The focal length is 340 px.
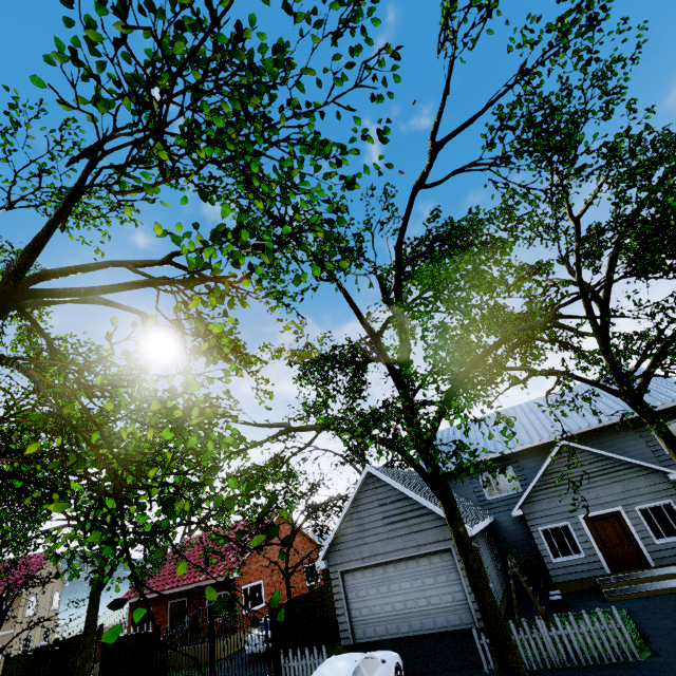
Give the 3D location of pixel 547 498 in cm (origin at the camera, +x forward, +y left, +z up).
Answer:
(1614, -1001, -764)

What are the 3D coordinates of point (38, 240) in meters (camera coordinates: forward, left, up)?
(3.59, 3.18, 1.04)

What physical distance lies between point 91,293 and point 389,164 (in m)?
3.94

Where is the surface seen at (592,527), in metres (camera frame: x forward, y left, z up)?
(15.05, -11.31, -8.44)

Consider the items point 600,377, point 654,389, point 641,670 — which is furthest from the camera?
point 654,389

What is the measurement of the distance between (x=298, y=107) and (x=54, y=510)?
483 centimetres

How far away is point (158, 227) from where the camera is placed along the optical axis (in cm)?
339

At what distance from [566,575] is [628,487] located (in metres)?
4.74

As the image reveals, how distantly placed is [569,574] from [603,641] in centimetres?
684

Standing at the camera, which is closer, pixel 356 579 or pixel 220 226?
pixel 220 226

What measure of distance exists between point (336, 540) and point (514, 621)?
24.4 feet

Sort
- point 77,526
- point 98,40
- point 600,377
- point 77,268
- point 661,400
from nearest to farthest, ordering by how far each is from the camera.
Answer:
point 98,40 < point 77,526 < point 77,268 < point 600,377 < point 661,400

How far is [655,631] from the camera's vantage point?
9742 millimetres

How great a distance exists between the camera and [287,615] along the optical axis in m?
14.1

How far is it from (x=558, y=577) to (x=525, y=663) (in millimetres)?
7025

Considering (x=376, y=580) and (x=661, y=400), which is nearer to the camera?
(x=376, y=580)

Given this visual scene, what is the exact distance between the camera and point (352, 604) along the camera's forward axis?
14.1 metres

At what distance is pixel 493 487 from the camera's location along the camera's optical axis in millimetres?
19891

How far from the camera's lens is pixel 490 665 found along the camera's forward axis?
9984 mm

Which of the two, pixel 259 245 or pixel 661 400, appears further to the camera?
pixel 661 400

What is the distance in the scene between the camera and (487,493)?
1991 cm

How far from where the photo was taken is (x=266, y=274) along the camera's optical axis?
1177cm

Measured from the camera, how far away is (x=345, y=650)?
1349cm
